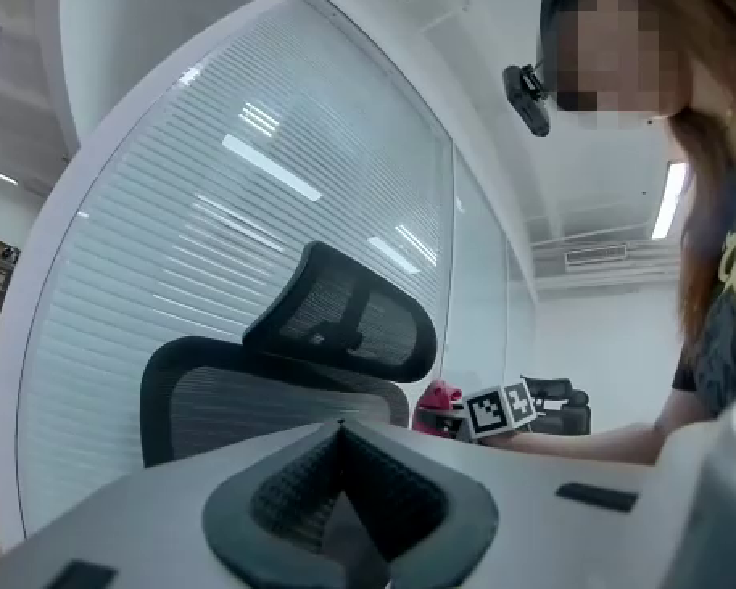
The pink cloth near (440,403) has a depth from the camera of 418 mm.
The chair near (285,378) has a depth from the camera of 354 mm.
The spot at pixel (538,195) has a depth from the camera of 2656 mm.
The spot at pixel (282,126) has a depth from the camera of 505 mm.
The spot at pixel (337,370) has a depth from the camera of 431 mm.
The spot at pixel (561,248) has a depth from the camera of 3208 mm.
